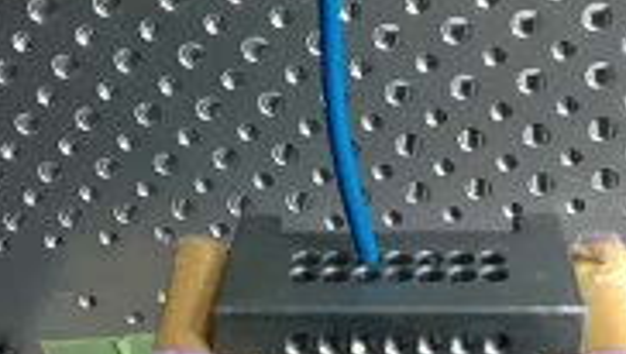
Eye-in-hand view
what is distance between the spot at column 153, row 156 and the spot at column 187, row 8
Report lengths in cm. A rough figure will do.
6
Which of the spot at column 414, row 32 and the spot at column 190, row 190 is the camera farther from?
spot at column 190, row 190
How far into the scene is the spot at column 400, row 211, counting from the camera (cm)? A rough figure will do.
34
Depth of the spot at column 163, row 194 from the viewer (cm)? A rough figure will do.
35
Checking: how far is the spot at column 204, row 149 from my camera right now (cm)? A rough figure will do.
34
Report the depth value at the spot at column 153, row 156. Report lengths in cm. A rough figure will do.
34
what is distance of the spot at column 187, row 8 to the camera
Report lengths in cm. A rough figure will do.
30
